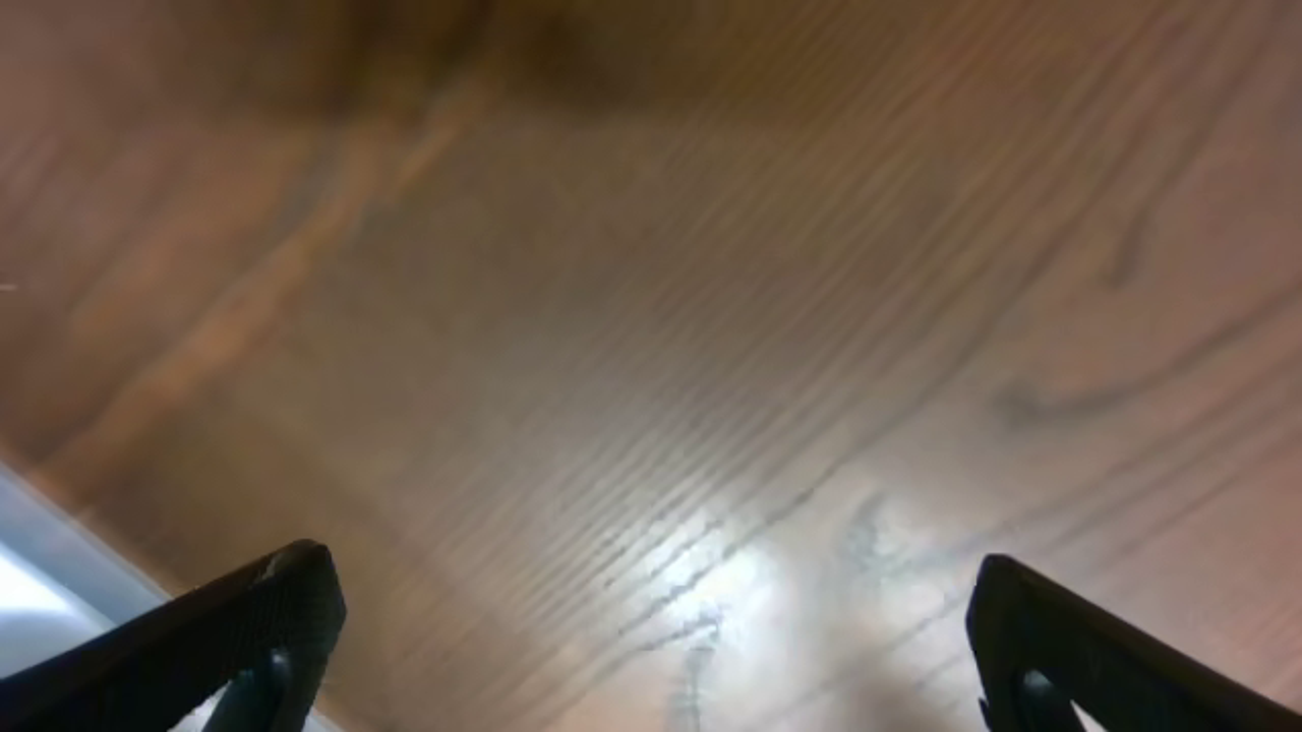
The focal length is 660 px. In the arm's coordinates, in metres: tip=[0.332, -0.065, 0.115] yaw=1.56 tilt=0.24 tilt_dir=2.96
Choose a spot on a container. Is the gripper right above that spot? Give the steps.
Container: pixel (45, 615)
Going straight down, the gripper lands at: (631, 397)
Gap right in the image ≈ -0.201 m
Gap up in the image ≈ -0.077 m
Image right, in the arm's axes = (cos(yaw), sin(yaw)) = (cos(1.56), sin(1.56)) = (0.011, 1.000)
Image up, in the arm's axes = (-sin(yaw), cos(yaw)) = (-1.000, 0.011)
Move = gap right · image right + gap up · image up = -0.201 · (0.011, 1.000) + (-0.077) · (-1.000, 0.011) = (0.075, -0.202) m
New position = tip + move = (0.332, -0.065) + (0.075, -0.202) = (0.407, -0.267) m
Distance to move = √(0.075² + (-0.202)²) = 0.215 m
Lined up (within 0.02 m)? 0.215 ≥ 0.02, so no
